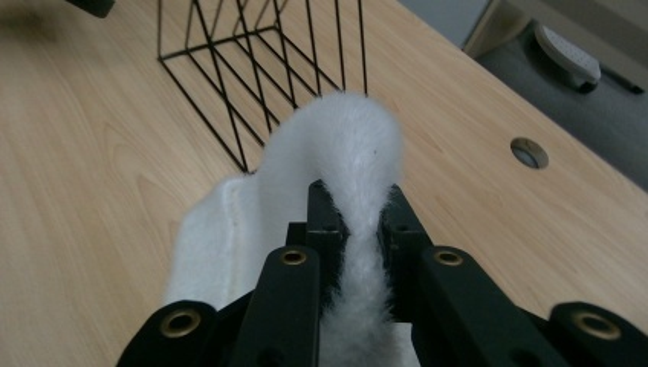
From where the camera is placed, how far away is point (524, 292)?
299mm

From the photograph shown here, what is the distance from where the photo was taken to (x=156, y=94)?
350 millimetres

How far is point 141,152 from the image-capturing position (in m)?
0.308

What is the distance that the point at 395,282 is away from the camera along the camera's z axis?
0.269ft

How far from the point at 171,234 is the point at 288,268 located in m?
0.238

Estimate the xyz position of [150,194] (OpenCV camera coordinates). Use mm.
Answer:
(-150, 10, 287)

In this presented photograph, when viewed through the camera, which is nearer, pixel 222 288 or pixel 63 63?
pixel 222 288

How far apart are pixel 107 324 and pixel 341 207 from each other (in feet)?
0.737

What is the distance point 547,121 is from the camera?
1.450 ft

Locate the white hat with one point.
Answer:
(347, 144)

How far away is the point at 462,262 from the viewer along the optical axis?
6.8 centimetres

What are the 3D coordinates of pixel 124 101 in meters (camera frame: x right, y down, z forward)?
(-0.203, -0.083, 0.337)

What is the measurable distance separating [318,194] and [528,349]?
0.070 meters

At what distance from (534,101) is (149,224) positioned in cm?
166.5

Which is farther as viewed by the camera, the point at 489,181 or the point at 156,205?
the point at 489,181

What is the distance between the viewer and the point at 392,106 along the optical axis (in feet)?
1.325

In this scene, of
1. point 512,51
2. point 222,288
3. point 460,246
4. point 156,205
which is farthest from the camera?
point 512,51

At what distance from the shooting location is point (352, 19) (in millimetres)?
491
